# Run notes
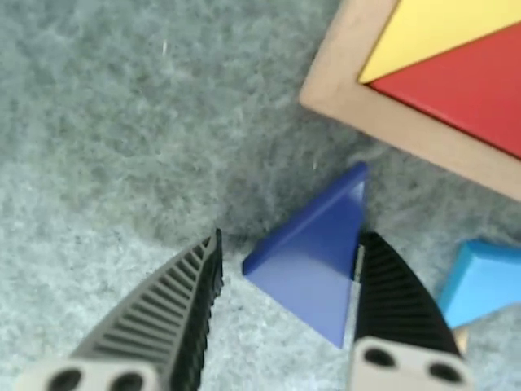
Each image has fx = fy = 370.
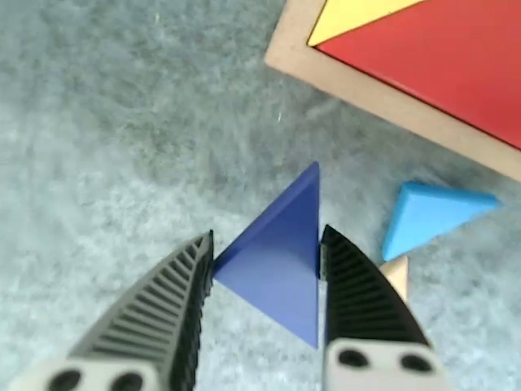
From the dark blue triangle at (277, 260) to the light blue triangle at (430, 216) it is 6.6 cm.
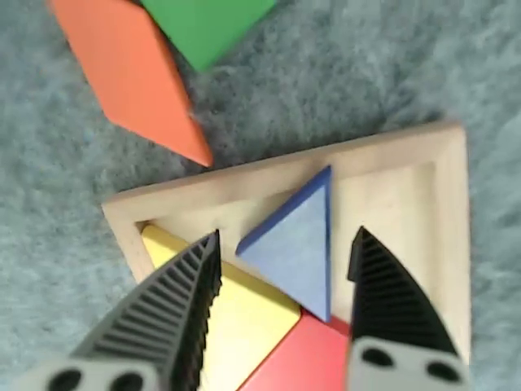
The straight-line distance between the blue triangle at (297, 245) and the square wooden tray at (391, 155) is 4.2 cm.
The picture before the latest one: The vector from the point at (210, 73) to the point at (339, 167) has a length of 5.8 cm.
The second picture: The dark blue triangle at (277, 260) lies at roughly 11.8 cm from the camera.
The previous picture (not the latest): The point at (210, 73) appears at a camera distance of 12.5 cm.
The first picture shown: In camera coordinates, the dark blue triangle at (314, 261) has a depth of 11.3 cm.
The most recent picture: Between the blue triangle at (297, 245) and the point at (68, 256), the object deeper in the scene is the point at (68, 256).
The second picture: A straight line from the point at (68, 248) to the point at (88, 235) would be 1.2 cm long.
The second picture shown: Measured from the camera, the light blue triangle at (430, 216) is 14.3 cm away.
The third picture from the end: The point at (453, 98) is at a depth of 8.9 cm.
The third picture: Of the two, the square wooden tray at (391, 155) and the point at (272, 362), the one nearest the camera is the square wooden tray at (391, 155).
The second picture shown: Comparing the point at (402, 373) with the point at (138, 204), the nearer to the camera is the point at (402, 373).
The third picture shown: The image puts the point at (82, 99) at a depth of 12.4 cm.
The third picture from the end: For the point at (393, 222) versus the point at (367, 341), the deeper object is the point at (393, 222).
